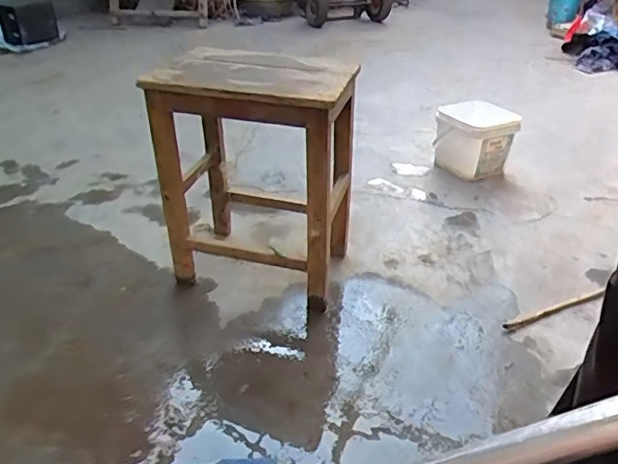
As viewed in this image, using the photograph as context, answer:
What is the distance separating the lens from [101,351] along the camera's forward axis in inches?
39.73

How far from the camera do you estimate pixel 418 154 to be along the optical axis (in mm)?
1910

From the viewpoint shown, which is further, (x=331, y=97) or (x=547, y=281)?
(x=547, y=281)

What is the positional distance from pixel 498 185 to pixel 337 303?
85.8 centimetres

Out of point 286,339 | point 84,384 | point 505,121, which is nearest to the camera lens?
point 84,384

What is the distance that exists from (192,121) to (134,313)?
0.442 metres

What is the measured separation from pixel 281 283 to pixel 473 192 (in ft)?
2.432

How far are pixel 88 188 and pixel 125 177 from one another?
125 millimetres

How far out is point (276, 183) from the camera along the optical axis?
1.705 metres

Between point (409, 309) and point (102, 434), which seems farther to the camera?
point (409, 309)

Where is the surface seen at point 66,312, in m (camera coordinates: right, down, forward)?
(-0.507, 0.168, 1.096)

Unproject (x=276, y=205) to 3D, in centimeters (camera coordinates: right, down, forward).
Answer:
(-7.9, -6.5, 128.3)

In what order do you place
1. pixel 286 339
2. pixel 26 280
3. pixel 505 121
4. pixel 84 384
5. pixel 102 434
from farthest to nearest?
pixel 505 121, pixel 26 280, pixel 286 339, pixel 84 384, pixel 102 434

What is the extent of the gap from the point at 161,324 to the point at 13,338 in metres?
0.278

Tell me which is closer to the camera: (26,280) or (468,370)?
(468,370)

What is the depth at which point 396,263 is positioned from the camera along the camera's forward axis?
1275 millimetres

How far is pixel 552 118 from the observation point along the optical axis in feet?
7.512

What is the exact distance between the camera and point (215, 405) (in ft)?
2.944

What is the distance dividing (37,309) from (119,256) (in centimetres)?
23.8

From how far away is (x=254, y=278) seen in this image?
121.5 cm

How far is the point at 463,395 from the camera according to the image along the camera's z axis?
35.61 inches

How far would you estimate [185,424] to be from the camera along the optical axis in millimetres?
859

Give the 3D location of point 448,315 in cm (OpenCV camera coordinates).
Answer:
(29.3, 17.5, 109.6)
